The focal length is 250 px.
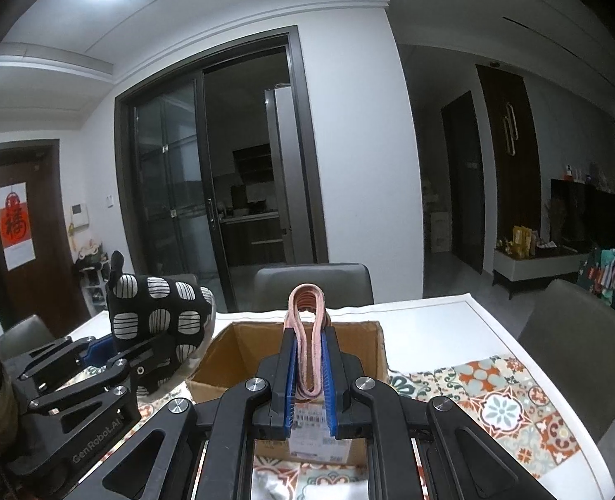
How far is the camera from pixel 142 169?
63.62 inches

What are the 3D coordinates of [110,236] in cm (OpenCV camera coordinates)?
(-163.8, -14.8, 166.3)

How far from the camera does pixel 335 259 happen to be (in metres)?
1.490

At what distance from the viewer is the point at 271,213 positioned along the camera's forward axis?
340.4 cm

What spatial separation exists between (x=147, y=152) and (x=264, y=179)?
6.917ft

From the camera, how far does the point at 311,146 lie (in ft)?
4.457

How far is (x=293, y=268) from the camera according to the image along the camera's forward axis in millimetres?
766

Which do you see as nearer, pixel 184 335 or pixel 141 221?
pixel 184 335

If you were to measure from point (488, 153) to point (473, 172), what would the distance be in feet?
1.518

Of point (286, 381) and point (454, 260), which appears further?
point (454, 260)

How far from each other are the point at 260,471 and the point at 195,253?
1.699 metres

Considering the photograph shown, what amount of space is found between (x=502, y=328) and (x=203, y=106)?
1.926 meters

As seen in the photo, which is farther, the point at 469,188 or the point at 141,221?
the point at 469,188

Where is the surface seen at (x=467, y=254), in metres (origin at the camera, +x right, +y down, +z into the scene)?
(2.020, 0.023, 2.765)

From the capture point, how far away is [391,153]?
4.270ft

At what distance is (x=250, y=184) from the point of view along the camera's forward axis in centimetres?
364.7

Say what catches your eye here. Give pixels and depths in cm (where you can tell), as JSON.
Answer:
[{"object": "box", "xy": [238, 346], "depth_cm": 38.0}, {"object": "patterned runner", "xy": [502, 404], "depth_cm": 25.8}, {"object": "white table", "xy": [449, 317], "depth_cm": 54.5}, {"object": "folded pink cloth", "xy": [307, 334]}]

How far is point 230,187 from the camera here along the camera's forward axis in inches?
142.03
